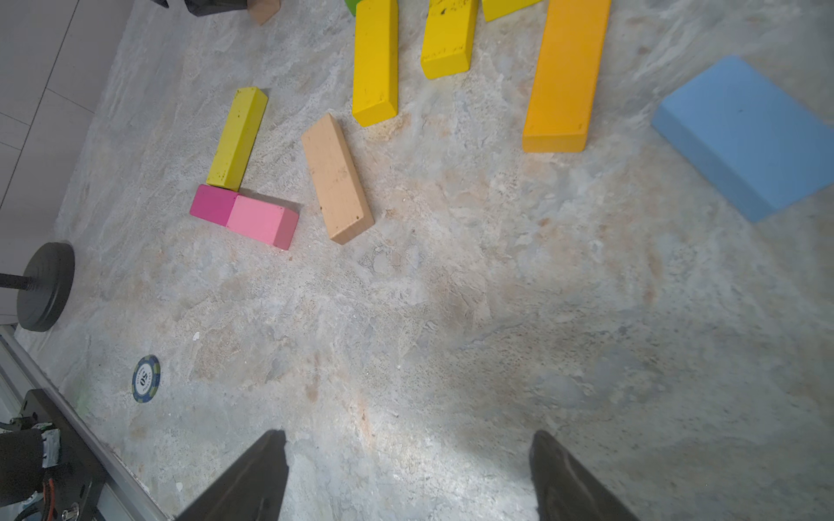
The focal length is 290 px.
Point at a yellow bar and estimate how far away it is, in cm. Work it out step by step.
Position in the image: (247, 109)
Edges: (221, 187), (254, 87)
Apparent span = √((254 - 221)² + (187 - 87)²) = 105 px
Actual span ≈ 9.1 cm
Distance from the camera = focal length × actual span / apparent span = 290 × 9.1 / 105 = 25.1 cm
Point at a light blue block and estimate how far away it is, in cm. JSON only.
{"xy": [748, 125], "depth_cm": 11.5}
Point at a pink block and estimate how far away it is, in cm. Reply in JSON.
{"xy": [265, 221], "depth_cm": 22.6}
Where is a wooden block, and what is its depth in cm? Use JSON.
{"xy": [345, 212], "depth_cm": 19.5}
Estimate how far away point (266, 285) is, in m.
0.234
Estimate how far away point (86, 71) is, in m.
0.499
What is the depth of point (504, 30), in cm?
18.5
